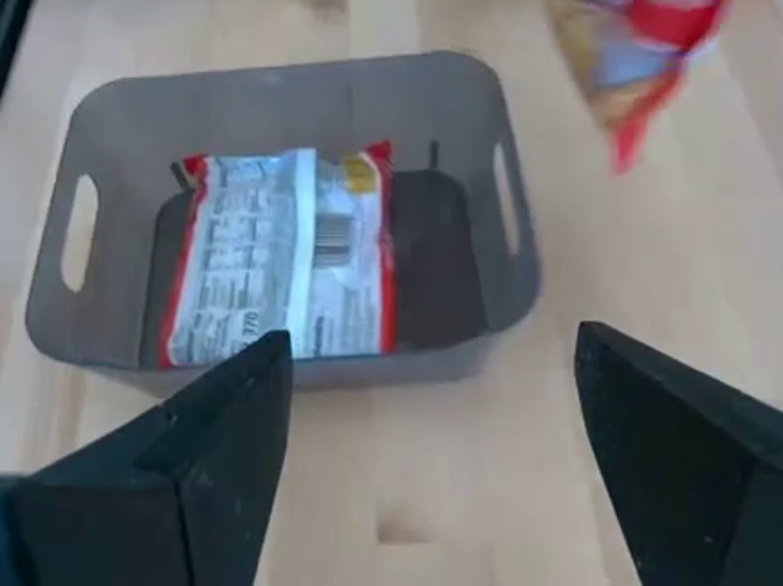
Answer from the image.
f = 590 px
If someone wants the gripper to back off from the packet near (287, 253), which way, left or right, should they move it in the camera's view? right
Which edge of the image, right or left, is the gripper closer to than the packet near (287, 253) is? right
